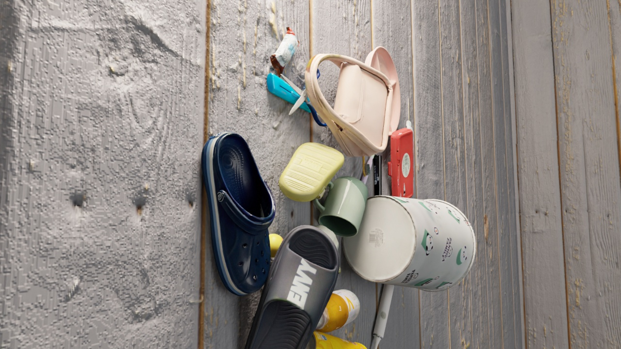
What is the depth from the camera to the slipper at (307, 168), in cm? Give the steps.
Opposite edges: (327, 146), (292, 200)
Actual size parallel to the image plane ≈ 12.2 cm
Size in pixels = √((327 - 292)² + (200 - 146)²) = 64 px
Focal length ≈ 450 px
Depth = focal length × actual size / size in pixels = 450 × 12.2 / 64 = 85.8 cm
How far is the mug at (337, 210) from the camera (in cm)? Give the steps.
Opposite edges: (342, 176), (342, 236)
Actual size parallel to the image plane ≈ 12.5 cm
Size in pixels = 236 - 176 = 60 px
Depth = focal length × actual size / size in pixels = 450 × 12.5 / 60 = 93.8 cm
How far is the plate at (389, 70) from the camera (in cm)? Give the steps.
Opposite edges: (372, 50), (397, 126)
Actual size parallel to the image plane ≈ 20.8 cm
Size in pixels = √((397 - 372)² + (126 - 50)²) = 80 px
Depth = focal length × actual size / size in pixels = 450 × 20.8 / 80 = 117.0 cm
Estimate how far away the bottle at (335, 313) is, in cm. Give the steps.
Opposite edges: (347, 289), (327, 332)
Actual size parallel to the image plane ≈ 9.0 cm
Size in pixels = √((347 - 327)² + (332 - 289)²) = 47 px
Depth = focal length × actual size / size in pixels = 450 × 9.0 / 47 = 86.2 cm
